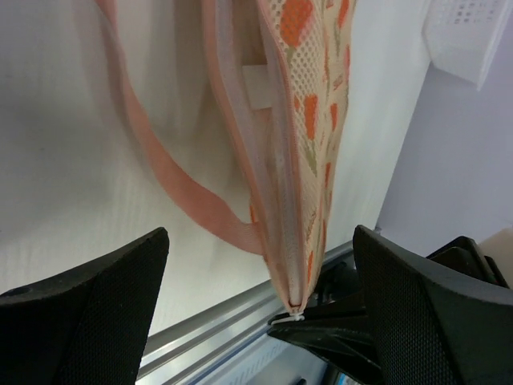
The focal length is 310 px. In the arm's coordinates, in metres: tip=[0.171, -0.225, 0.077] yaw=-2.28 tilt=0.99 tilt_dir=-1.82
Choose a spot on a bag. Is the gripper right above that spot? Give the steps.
Bag: pixel (289, 44)
Going straight down, the gripper lands at: (257, 233)
Gap right in the image ~ 0.016 m
Gap up in the image ~ 0.081 m
Image right, in the arm's axes = (cos(yaw), sin(yaw)) = (cos(-2.28), sin(-2.28)) = (-0.651, -0.759)
Image up, in the arm's axes = (-sin(yaw), cos(yaw)) = (0.759, -0.651)
Move = gap right * image right + gap up * image up = 0.016 * (-0.651, -0.759) + 0.081 * (0.759, -0.651) = (0.051, -0.065) m
Target = tip + move = (0.171, -0.225) + (0.051, -0.065) = (0.222, -0.290) m
Distance to move = sqrt(0.051**2 + (-0.065)**2) = 0.083 m
Lined up (within 0.02 m)? 0.083 >= 0.02, so no
